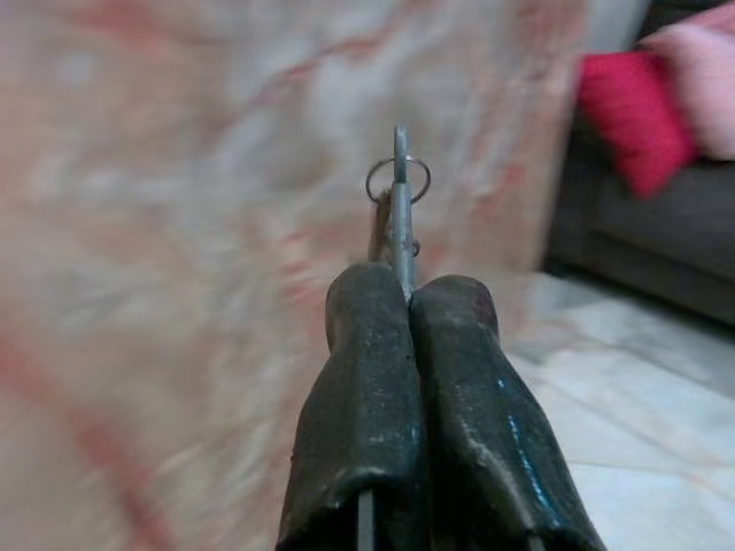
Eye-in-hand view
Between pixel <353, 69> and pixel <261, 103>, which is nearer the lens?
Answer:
Pixel <261, 103>
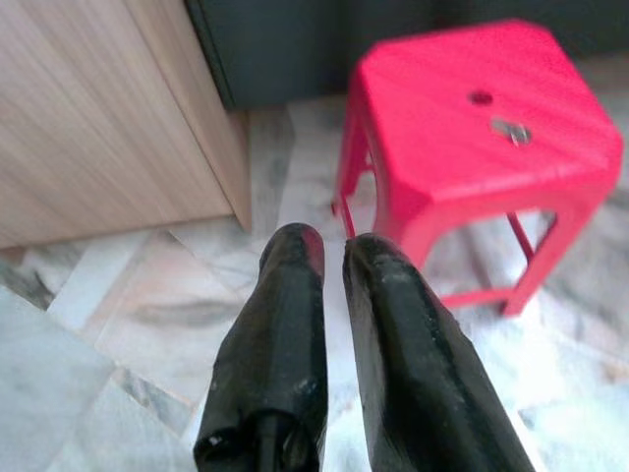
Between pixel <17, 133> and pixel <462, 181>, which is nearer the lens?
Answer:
Pixel <462, 181>
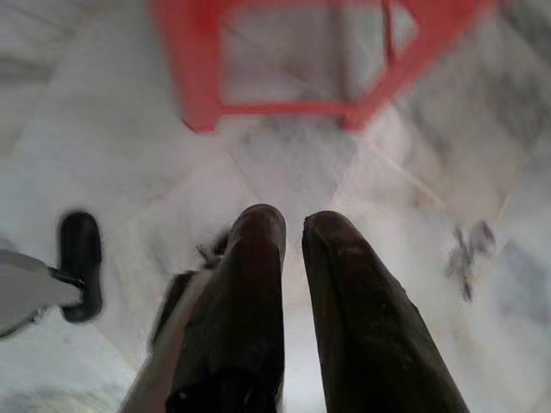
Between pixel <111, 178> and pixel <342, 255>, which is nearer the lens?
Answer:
Pixel <342, 255>
